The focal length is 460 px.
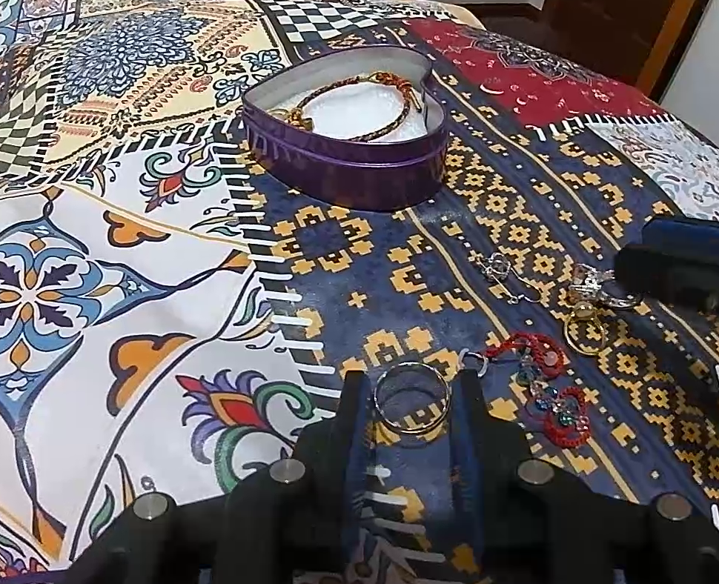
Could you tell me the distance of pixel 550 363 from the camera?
5.80 inches

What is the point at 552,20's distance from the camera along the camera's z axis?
1744 millimetres

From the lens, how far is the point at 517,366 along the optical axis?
0.15 m

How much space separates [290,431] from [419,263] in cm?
8.4

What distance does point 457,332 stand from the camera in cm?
15.8

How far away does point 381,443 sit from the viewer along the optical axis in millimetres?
134

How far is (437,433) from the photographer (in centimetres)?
13.6

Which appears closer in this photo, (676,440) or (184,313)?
(676,440)

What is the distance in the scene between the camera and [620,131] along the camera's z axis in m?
0.23

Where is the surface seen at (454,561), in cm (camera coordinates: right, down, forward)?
(2.4, 7.4, 10.7)

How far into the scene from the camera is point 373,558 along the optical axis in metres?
0.10

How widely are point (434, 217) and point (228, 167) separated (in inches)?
4.24

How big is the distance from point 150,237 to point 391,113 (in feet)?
0.41

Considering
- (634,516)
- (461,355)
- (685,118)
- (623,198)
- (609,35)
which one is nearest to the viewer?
(634,516)

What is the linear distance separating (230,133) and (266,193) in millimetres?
58

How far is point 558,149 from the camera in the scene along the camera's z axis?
21.4 centimetres

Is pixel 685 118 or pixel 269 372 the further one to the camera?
pixel 685 118

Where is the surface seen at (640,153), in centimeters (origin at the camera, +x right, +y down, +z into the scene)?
(15.7, -7.8, 21.3)

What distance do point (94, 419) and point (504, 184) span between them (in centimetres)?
19.0

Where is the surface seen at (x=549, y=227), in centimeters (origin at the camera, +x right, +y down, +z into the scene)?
(8.2, -2.8, 18.5)

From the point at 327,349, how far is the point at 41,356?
100 mm

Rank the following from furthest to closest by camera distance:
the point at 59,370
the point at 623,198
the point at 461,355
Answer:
the point at 623,198 > the point at 461,355 > the point at 59,370

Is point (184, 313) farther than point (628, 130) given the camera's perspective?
No
